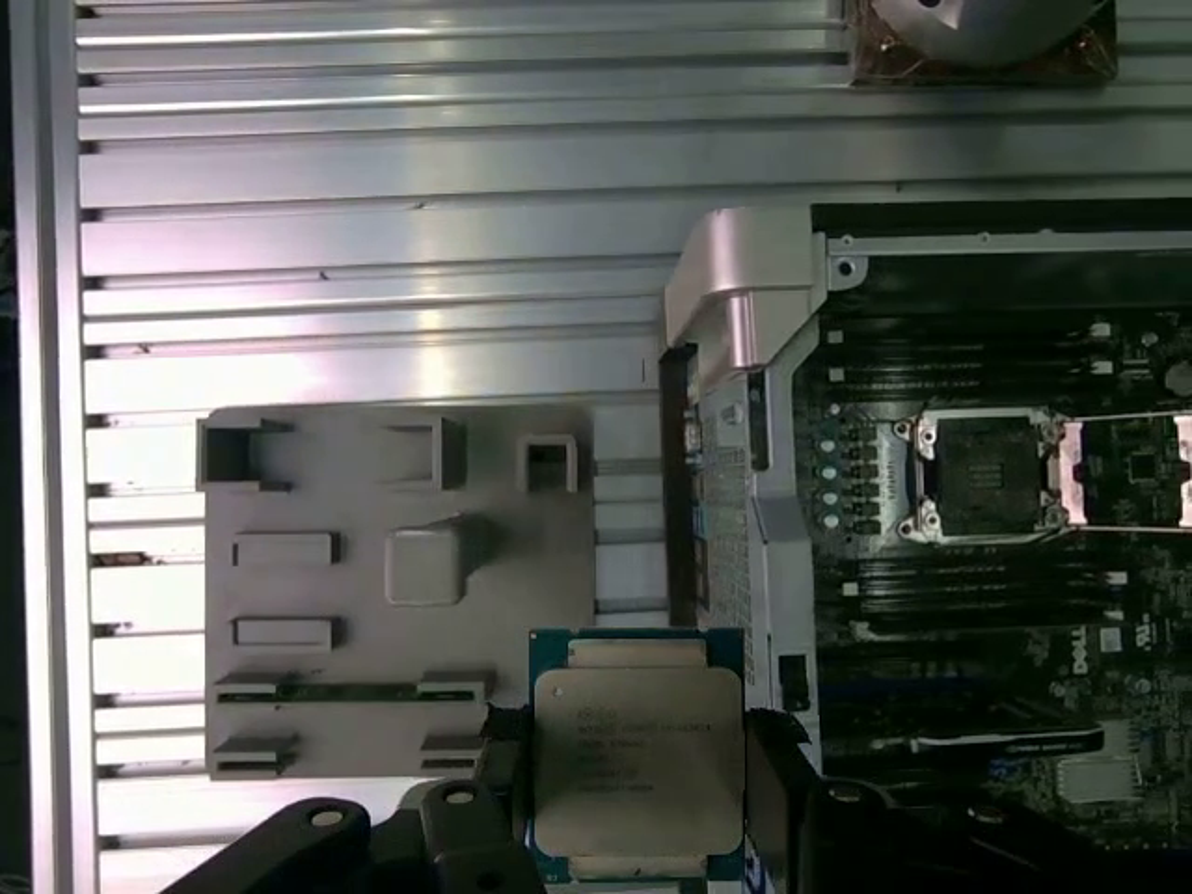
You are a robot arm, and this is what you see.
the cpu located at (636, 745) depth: 15.0 cm.
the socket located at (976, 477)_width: 5.8 cm.
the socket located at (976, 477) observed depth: 40.9 cm.
